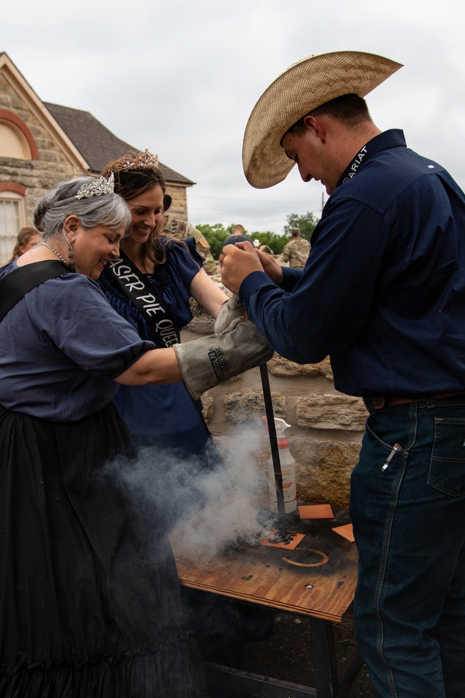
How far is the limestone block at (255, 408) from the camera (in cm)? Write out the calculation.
Edge pixels: (224, 408), (285, 401)
Actual span ≈ 32.8 cm
Span in pixels = √((285 − 224)² + (408 − 401)²) = 61 px
Focal length ≈ 540 px
Depth = focal length × actual span ÷ span in pixels = 540 × 32.8 ÷ 61 = 290.4 cm
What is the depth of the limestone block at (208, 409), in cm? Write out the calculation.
Edge pixels: (206, 391), (209, 422)
Actual span ≈ 17.1 cm
Span in pixels = √((209 − 206)² + (422 − 391)²) = 31 px
Depth = focal length × actual span ÷ span in pixels = 540 × 17.1 ÷ 31 = 297.9 cm
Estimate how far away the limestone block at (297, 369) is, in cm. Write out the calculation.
Edge pixels: (267, 364), (331, 368)
Actual span ≈ 31.6 cm
Span in pixels = √((331 − 267)² + (368 − 364)²) = 64 px
Depth = focal length × actual span ÷ span in pixels = 540 × 31.6 ÷ 64 = 266.6 cm
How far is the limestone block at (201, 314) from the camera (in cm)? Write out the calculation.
Edge pixels: (191, 297), (191, 331)
Actual span ≈ 18.8 cm
Span in pixels = 331 − 297 = 34 px
Depth = focal length × actual span ÷ span in pixels = 540 × 18.8 ÷ 34 = 298.6 cm
